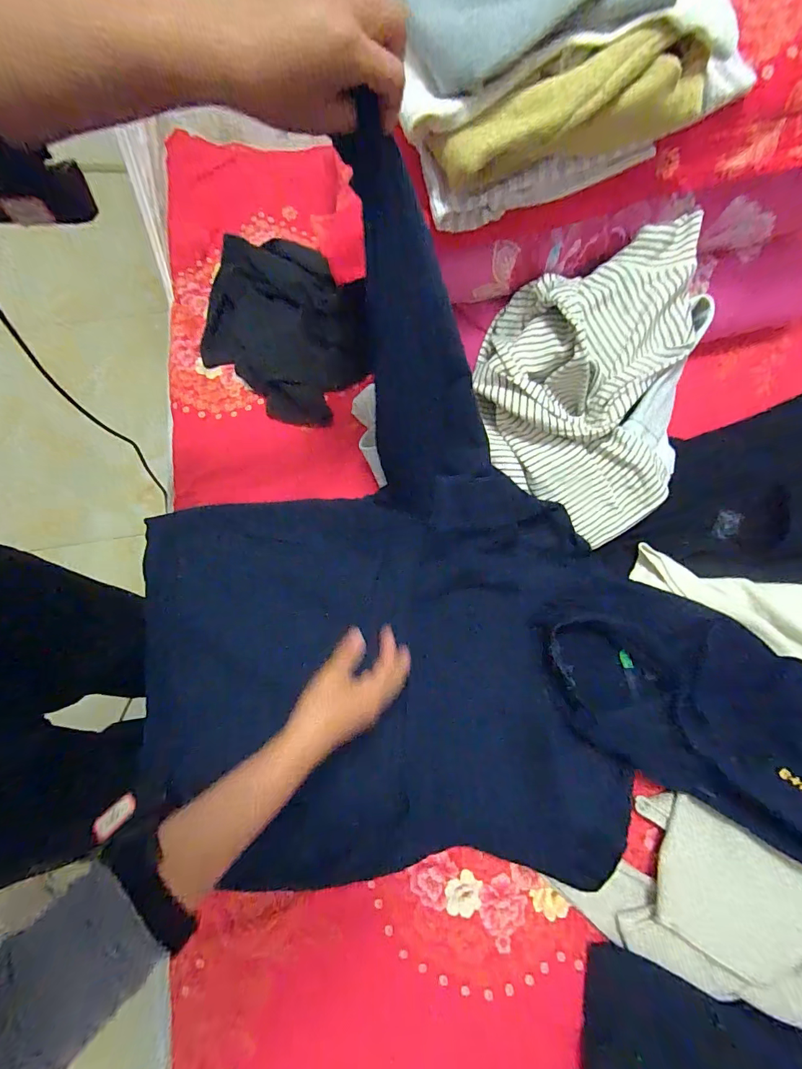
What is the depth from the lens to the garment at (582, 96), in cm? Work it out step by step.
Opposite edges: (429, 154), (708, 61)
Real size across the view: about 26.0 cm
Size in pixels = sqrt((708 - 429)^2 + (154 - 61)^2) = 294 px
Focal length: about 420 px
Depth = focal length * real size / size in pixels = 420 * 26.0 / 294 = 37.1 cm
